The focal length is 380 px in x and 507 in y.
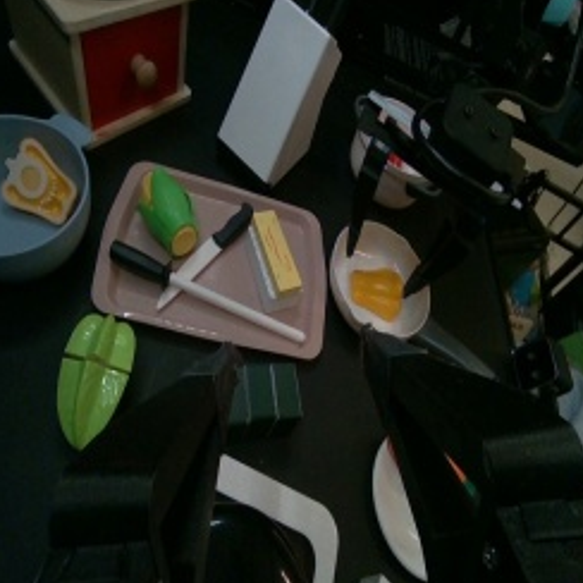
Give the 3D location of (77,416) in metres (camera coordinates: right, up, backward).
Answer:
(-0.146, -0.064, -0.253)

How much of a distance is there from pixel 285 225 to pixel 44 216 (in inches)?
9.47

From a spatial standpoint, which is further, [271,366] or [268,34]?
[268,34]

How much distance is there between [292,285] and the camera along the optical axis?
363mm

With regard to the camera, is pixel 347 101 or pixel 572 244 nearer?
pixel 347 101

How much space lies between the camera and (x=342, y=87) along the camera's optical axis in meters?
0.609

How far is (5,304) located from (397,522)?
35.8 centimetres

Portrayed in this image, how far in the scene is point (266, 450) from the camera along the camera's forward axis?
321 millimetres

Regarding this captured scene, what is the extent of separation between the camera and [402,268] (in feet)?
1.460

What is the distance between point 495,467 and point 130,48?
44.3 cm

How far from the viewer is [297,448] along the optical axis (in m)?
0.330

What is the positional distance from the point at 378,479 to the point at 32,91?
48.5 cm

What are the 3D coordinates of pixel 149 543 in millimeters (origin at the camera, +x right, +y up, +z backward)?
(-26, -35, -69)

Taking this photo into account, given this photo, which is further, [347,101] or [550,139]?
[550,139]

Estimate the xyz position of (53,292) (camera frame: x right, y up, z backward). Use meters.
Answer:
(-0.209, -0.001, -0.326)

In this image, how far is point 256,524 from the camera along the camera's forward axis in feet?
0.831

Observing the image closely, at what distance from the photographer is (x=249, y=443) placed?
31.9 cm

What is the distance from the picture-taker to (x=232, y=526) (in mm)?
250

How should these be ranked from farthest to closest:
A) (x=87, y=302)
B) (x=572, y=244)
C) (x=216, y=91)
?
1. (x=572, y=244)
2. (x=216, y=91)
3. (x=87, y=302)

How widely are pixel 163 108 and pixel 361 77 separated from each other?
0.346 m

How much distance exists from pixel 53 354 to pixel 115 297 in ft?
0.196

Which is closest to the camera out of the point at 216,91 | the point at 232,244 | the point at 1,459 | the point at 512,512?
the point at 512,512

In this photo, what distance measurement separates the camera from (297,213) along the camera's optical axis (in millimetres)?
442
